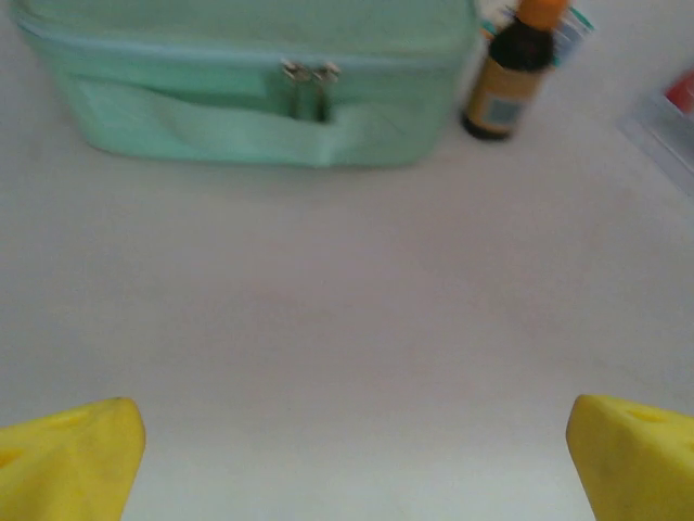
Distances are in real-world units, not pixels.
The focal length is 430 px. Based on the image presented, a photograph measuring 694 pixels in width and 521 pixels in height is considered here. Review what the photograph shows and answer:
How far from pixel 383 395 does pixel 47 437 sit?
6.60 inches

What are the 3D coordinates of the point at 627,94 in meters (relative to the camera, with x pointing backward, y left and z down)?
(-0.359, -0.238, -0.140)

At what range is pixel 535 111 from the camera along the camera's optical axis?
340 mm

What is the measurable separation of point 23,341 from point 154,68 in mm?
156

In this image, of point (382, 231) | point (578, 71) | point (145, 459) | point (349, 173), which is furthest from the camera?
point (578, 71)

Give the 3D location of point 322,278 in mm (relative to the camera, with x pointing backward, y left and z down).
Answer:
(-251, 15, 11)

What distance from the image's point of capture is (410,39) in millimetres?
223

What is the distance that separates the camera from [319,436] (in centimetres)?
20.8

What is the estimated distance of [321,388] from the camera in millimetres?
219

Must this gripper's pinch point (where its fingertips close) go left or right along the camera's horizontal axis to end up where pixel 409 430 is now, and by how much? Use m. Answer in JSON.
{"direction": "right", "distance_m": 0.029}

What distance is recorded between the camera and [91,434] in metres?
0.078

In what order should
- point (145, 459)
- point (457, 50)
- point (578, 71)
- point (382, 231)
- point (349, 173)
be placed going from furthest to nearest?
point (578, 71), point (349, 173), point (382, 231), point (457, 50), point (145, 459)

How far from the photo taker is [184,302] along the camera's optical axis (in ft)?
0.776

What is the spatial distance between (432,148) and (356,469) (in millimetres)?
209

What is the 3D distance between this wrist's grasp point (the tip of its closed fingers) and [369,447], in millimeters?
127

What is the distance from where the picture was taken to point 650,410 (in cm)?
8.0

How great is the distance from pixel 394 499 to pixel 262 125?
20.3 centimetres

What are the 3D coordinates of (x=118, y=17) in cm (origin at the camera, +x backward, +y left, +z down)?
(-21.6, 11.7, -12.4)

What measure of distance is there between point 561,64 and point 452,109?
0.129 metres

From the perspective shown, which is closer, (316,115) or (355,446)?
(355,446)

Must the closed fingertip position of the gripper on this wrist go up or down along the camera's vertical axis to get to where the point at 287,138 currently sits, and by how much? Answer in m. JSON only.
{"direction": "up", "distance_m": 0.104}

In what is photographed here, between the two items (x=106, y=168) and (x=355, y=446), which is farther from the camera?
(x=106, y=168)

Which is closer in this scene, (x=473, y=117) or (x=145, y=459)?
(x=145, y=459)

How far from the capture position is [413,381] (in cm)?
22.5

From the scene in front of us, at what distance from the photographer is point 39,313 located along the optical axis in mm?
227

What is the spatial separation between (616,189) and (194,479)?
0.325 meters

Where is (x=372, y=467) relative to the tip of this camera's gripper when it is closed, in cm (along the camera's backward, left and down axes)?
(-10.9, -1.0, 6.4)
